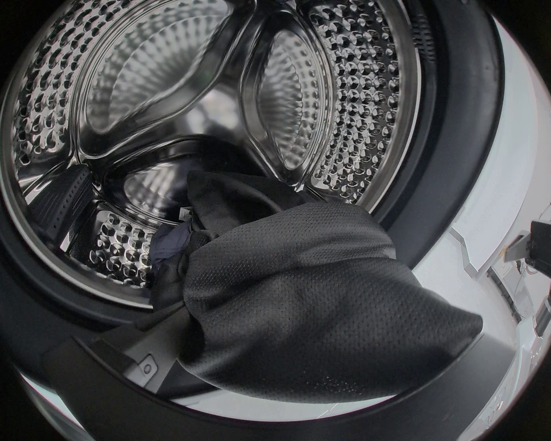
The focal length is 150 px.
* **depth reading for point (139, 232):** 8.4 in
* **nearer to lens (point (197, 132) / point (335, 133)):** point (197, 132)
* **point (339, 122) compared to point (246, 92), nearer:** point (246, 92)
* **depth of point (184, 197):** 10.3 in
